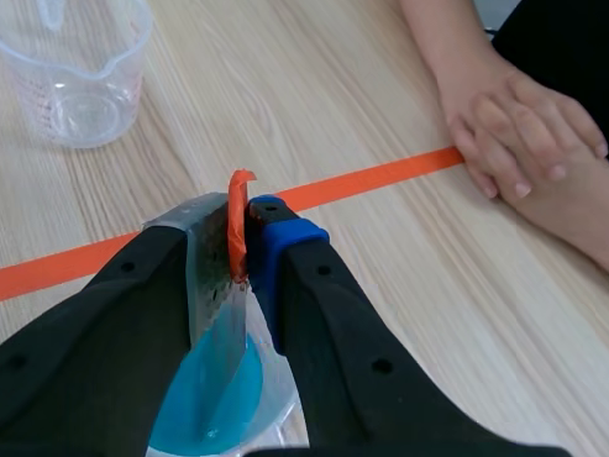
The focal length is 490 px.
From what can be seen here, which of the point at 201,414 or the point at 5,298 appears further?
the point at 5,298

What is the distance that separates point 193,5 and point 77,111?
0.219 m

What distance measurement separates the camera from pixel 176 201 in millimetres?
332

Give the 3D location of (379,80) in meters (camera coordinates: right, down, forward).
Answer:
(0.074, -0.146, 0.472)

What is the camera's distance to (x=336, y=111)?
429 millimetres

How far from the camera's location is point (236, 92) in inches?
15.96

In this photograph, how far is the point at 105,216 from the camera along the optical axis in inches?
12.22

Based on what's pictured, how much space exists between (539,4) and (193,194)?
0.435 meters

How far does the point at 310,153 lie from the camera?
0.394 m

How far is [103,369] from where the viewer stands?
0.241ft

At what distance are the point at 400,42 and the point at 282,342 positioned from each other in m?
0.481

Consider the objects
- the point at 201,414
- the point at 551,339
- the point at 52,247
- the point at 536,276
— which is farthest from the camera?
the point at 536,276

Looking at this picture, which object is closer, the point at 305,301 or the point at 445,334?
the point at 305,301

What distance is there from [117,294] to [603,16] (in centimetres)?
55.2

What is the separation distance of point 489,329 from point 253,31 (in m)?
0.335

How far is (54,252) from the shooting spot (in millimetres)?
288

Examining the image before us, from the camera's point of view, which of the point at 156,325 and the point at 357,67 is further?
the point at 357,67

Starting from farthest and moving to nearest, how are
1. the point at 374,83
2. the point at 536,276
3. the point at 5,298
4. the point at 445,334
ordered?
the point at 374,83 > the point at 536,276 > the point at 445,334 > the point at 5,298

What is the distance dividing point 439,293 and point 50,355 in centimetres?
32.4

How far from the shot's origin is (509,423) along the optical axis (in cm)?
32.1

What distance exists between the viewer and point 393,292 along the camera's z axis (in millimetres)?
348

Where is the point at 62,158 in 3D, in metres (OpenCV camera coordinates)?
(-0.166, -0.048, 0.323)

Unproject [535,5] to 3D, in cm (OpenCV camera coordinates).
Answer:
(25.3, -24.4, 52.1)
